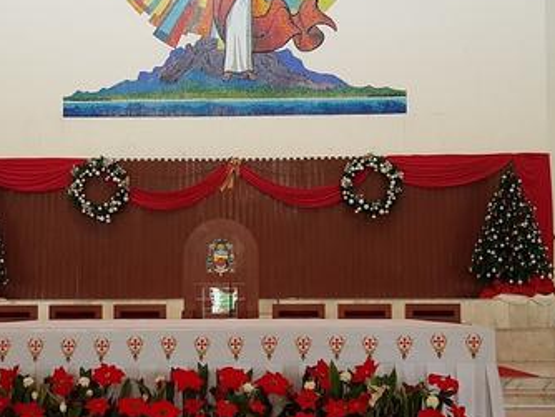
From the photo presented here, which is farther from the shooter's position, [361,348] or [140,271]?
[140,271]

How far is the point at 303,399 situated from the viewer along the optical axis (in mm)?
4369

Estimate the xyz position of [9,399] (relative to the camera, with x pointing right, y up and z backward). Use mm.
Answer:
(-1337, -952, -4377)

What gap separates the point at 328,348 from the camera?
4915mm

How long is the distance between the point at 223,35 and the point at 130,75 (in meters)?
1.52

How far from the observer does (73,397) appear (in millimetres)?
4505

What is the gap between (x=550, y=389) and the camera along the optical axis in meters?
10.5

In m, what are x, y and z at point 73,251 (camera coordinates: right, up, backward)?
(-3.02, -0.64, -13.13)

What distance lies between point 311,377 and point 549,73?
33.1 ft

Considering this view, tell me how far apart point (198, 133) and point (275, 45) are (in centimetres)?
174

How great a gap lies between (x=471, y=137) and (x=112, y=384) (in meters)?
9.72

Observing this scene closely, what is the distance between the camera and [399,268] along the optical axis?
13.2 meters

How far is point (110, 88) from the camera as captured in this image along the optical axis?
13421 millimetres

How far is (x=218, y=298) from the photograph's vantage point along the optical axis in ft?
24.8

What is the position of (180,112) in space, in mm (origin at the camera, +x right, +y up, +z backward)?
(-1458, 1439, -13407)

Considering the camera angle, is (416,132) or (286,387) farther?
(416,132)

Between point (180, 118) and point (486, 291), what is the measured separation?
200 inches

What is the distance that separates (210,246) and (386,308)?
388 cm

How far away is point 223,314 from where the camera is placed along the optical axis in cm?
742

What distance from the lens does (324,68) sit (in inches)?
530

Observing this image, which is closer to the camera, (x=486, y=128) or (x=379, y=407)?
(x=379, y=407)
